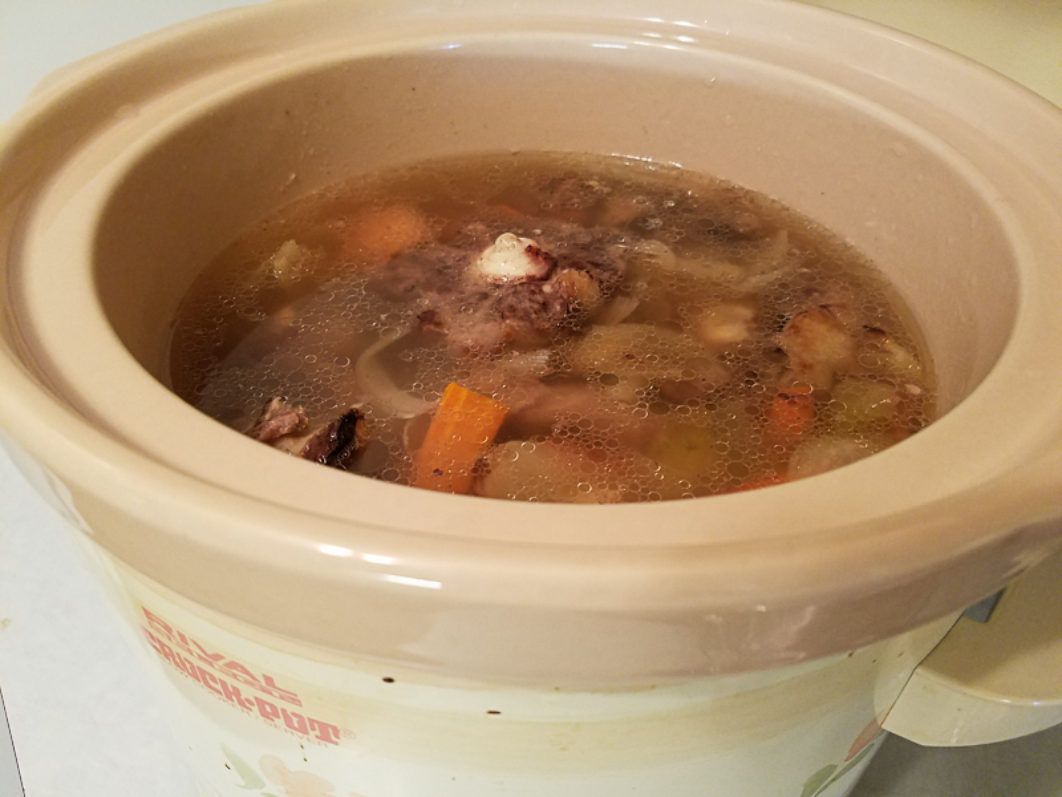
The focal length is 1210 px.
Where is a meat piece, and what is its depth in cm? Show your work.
Location: (521, 291)
Edge pixels: (422, 323), (621, 262)
Size in pixels = √((621 - 422)² + (323 - 262)²) = 208 px
True size ≈ 5.7 cm
Depth = focal length × true size / size in pixels = 1210 × 5.7 / 208 = 33.2 cm
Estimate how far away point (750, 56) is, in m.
0.35
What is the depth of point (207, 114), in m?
0.33
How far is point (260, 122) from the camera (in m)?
0.35
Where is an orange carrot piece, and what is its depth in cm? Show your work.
Location: (457, 440)
Edge pixels: (430, 489), (481, 395)
Size in pixels = √((481 - 430)² + (489 - 395)²) = 107 px
True size ≈ 2.5 cm
Depth = focal length × true size / size in pixels = 1210 × 2.5 / 107 = 28.3 cm
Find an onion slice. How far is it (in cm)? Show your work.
Location: (385, 383)
Edge pixels: (367, 348), (406, 417)
Size in pixels = √((406 - 367)² + (417 - 348)²) = 79 px
True size ≈ 2.0 cm
Depth = focal length × true size / size in pixels = 1210 × 2.0 / 79 = 30.6 cm
